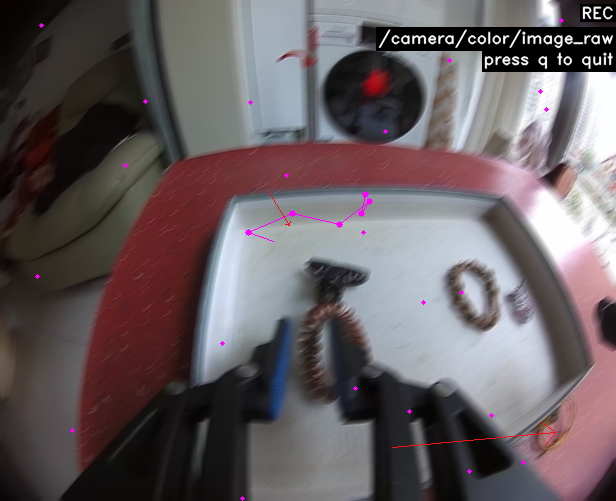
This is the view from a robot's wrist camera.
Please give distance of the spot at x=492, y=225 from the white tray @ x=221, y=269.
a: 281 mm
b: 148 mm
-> a
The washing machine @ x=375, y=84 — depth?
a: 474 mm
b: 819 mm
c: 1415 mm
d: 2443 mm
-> b
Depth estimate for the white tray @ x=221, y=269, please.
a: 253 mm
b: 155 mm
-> b
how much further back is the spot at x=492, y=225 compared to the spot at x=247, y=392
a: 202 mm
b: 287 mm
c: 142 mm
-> c
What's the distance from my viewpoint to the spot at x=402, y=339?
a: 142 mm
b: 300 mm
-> a
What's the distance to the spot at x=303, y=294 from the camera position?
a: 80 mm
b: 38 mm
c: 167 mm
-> c
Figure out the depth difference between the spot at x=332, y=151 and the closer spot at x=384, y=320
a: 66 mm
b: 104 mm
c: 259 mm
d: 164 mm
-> d
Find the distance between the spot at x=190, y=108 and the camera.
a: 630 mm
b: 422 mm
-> a
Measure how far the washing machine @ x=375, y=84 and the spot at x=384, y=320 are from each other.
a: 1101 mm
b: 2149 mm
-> a
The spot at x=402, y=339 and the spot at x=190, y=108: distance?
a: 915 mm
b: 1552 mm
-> a
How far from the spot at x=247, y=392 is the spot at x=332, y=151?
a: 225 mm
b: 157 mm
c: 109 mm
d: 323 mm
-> d
